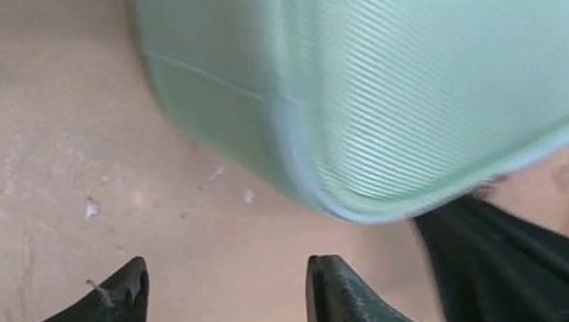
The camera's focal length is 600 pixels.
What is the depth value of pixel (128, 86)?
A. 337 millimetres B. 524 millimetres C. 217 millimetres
C
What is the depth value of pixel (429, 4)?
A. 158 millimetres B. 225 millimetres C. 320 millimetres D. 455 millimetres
A
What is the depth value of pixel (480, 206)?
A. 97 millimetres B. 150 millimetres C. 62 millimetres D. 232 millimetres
D
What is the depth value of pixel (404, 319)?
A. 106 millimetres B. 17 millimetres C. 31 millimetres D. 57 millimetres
A
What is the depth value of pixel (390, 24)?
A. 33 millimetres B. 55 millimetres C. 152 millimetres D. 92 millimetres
C
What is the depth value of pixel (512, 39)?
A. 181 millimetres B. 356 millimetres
A
